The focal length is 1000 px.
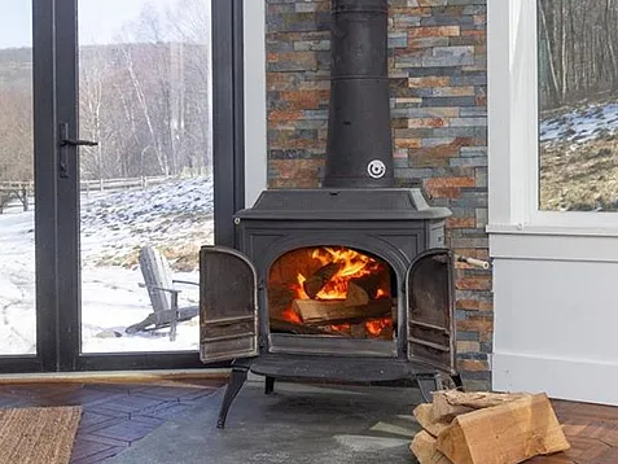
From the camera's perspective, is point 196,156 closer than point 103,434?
No

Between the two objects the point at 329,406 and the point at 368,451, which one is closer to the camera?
the point at 368,451

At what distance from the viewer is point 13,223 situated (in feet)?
13.3

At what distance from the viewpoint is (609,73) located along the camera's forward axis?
3561 millimetres

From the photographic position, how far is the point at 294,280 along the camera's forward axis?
3.43 m

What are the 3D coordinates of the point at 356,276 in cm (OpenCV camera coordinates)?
(16, 15, 339)

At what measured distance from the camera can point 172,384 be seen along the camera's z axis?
153 inches

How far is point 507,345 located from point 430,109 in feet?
3.00

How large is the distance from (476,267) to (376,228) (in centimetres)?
63

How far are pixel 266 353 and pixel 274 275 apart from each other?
27 cm

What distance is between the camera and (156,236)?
13.4ft

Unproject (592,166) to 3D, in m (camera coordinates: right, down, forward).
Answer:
(1.03, -0.24, 3.61)

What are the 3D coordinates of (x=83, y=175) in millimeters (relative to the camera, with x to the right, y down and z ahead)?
(-905, -227, 4041)

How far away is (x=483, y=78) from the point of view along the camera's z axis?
365cm

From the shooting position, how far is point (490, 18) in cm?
362

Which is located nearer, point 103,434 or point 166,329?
point 103,434

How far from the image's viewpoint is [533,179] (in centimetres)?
370

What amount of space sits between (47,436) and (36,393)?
2.19ft

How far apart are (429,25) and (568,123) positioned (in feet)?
2.06

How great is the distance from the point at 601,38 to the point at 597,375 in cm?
120

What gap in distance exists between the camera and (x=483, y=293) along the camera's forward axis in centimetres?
371
